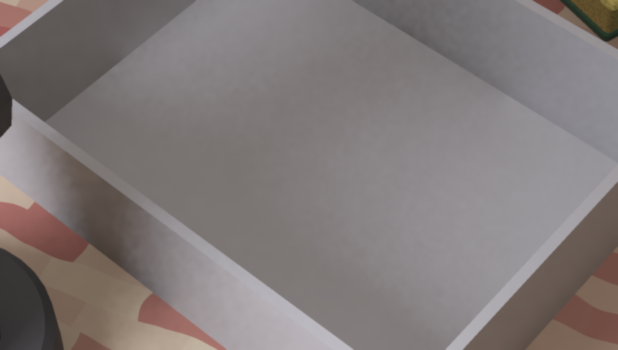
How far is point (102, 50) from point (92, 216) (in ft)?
0.372

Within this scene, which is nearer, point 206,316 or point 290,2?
point 206,316

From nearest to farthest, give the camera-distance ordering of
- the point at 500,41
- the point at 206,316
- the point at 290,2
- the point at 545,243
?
1. the point at 545,243
2. the point at 206,316
3. the point at 500,41
4. the point at 290,2

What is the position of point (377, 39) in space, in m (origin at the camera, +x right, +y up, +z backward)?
(0.037, 0.073, -0.789)

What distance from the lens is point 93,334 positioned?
26.94 inches

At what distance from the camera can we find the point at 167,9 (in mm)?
791

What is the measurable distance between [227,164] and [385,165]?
80mm

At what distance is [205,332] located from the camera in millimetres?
683

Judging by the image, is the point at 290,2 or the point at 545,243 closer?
the point at 545,243

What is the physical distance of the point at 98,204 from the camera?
2.208 feet

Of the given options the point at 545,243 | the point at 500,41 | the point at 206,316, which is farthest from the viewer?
the point at 500,41

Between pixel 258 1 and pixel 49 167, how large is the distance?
7.02 inches

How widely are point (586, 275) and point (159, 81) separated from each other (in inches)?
9.62

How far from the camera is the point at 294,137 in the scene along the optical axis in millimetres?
749

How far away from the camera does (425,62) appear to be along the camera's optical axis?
0.779 meters

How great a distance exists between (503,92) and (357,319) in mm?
158

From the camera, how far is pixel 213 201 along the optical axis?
2.381ft

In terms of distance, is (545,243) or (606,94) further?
(606,94)

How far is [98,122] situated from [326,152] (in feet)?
0.391

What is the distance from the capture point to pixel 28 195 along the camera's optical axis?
73.3cm

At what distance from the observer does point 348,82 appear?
771mm

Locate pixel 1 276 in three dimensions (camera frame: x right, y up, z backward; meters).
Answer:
(-0.138, -0.046, -0.663)

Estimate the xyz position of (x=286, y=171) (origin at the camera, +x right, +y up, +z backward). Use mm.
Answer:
(-11, 2, -736)
